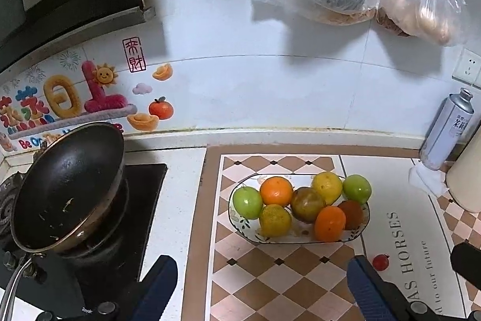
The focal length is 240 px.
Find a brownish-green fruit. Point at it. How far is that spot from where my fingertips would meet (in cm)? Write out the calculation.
Where the fingertips would meet: pixel (260, 253), depth ≈ 13.1 cm
Brownish-green fruit: pixel (306, 204), depth ≈ 41.7 cm
Ahead = object depth − fingertip depth = 41.7 − 13.1 = 28.6 cm
Right of the fingertips ≈ 8.0 cm
Down from the fingertips ≈ -1.0 cm
Total distance = √(ahead² + right² + down²) = √(28.6² + 8.0² + (-1.0)²) = 29.7 cm
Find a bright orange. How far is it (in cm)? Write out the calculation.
Location: (275, 190)
Edge pixels: (260, 189), (292, 192)
Span in pixels = √((292 − 260)² + (192 − 189)²) = 32 px
Physical span ≈ 6.2 cm
Distance from the camera = focal length × physical span ÷ span in pixels = 240 × 6.2 ÷ 32 = 46.5 cm
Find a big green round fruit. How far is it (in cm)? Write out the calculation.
Location: (247, 198)
Edge pixels: (232, 197), (261, 207)
Span in pixels = √((261 − 232)² + (207 − 197)²) = 31 px
Physical span ≈ 5.5 cm
Distance from the camera = focal length × physical span ÷ span in pixels = 240 × 5.5 ÷ 31 = 42.6 cm
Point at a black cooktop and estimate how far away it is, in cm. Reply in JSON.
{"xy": [73, 288], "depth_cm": 35.4}
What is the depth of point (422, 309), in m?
0.066
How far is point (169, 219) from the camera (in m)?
0.469
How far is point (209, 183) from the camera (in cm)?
52.6
